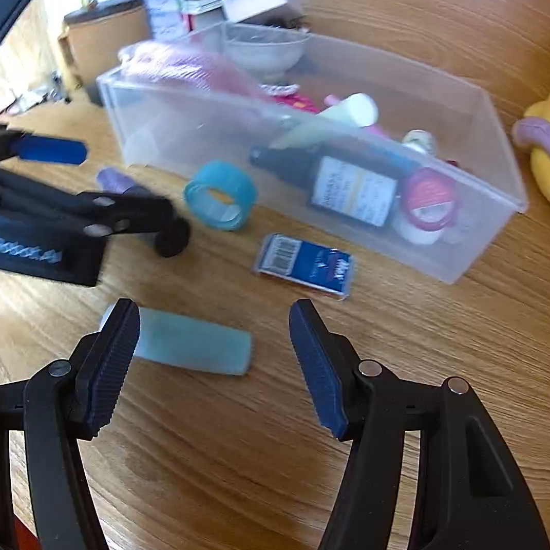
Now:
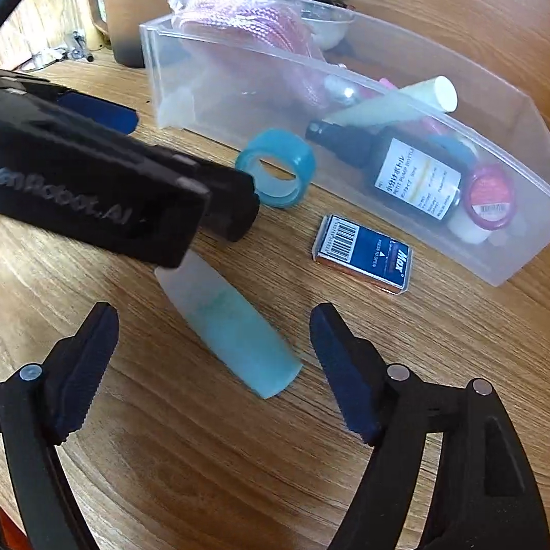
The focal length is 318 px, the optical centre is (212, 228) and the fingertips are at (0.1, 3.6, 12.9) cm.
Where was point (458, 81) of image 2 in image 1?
[412, 84]
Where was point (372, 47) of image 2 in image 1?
[331, 60]
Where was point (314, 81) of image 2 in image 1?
[251, 114]
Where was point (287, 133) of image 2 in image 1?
[227, 163]
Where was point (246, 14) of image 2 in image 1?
[179, 63]
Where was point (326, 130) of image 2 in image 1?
[264, 156]
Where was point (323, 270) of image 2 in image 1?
[265, 284]
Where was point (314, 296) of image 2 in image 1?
[256, 308]
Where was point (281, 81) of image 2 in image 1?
[226, 115]
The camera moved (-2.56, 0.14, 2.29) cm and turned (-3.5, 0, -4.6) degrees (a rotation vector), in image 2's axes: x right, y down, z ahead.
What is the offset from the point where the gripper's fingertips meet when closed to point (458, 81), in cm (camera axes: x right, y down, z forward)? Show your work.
Match in image 1: (412, 84)
Lens distortion: too large to triangulate
Depth ~ 17.9 cm
Right of the camera ~ 20.1 cm
Down from the camera ~ -12.0 cm
Offset = (right, down, depth) - fingertips = (20.1, -12.0, 17.9) - (0.1, 3.6, 12.9) = (20.0, -15.6, 5.0) cm
Between the fingers? no
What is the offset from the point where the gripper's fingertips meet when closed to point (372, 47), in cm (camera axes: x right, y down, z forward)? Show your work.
Match in image 1: (331, 60)
Lens distortion: too large to triangulate
Depth ~ 21.4 cm
Right of the camera ~ 13.7 cm
Down from the camera ~ -15.5 cm
Offset = (right, down, depth) - fingertips = (13.7, -15.5, 21.4) - (0.1, 3.6, 12.9) = (13.6, -19.1, 8.5) cm
Between the fingers? no
